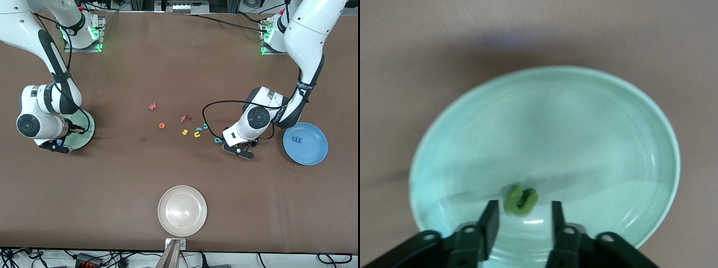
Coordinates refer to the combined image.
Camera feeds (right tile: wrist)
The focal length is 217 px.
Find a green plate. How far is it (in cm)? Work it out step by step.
Location: (471, 128)
Endpoints: (409, 194), (676, 139)
Apparent size = sqrt((676 - 409)^2 + (194 - 139)^2) = 273 px
Real size ≈ 18.5 cm
Distance from the camera = focal length * real size / apparent size = 217 * 18.5 / 273 = 14.7 cm
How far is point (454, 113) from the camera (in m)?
0.129
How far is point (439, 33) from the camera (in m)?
0.130
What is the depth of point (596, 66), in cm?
14.8
